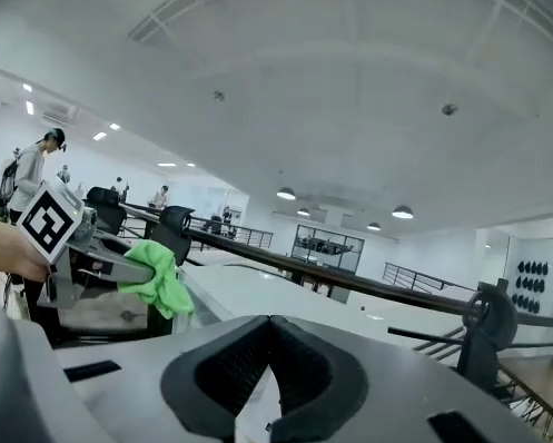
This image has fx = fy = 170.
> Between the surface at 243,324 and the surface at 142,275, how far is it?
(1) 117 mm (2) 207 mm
2
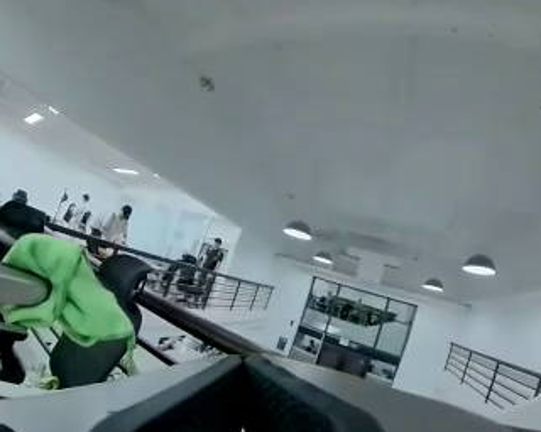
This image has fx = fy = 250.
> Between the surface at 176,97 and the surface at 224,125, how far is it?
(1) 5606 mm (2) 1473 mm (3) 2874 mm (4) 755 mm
4
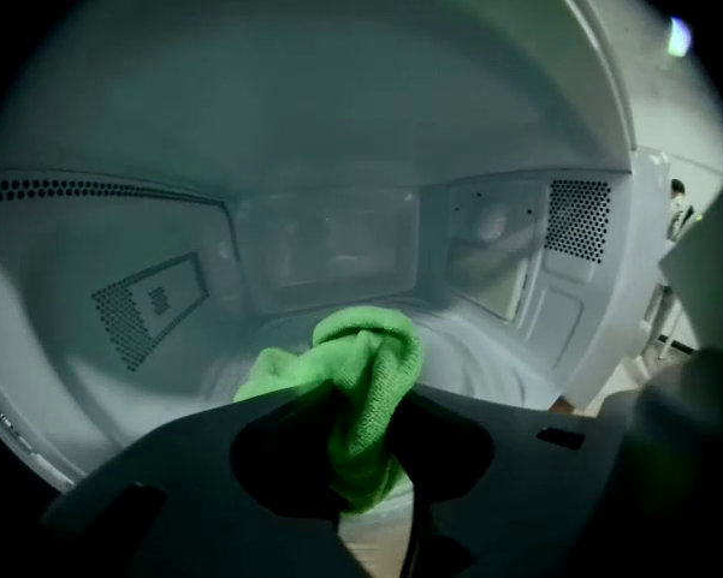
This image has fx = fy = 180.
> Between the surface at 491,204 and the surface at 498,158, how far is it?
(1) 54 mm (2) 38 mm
1
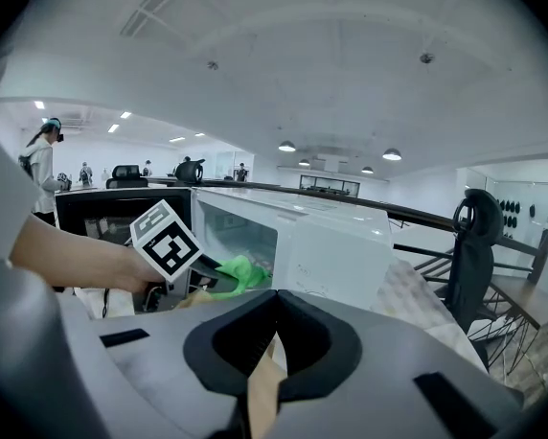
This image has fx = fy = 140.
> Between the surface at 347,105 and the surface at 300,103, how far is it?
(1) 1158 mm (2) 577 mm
1
